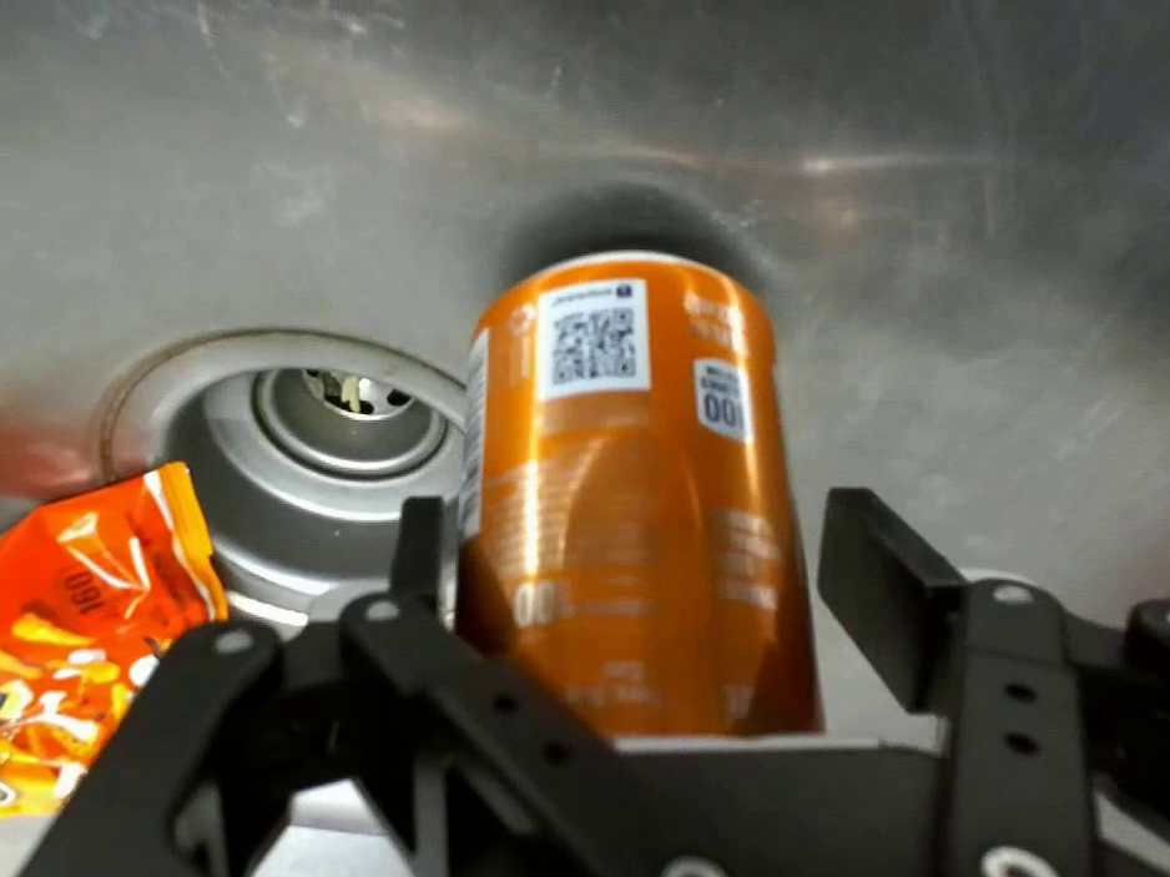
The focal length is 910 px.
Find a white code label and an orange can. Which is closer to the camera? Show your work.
White code label: pixel (589, 313), depth ≈ 15.1 cm
Orange can: pixel (634, 588), depth ≈ 13.0 cm
Compare the depths: 13.0 < 15.1
Closer: orange can
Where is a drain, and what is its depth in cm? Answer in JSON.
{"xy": [306, 419], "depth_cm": 28.0}
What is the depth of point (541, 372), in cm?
15.1
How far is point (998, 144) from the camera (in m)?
0.15
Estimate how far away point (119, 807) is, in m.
0.09
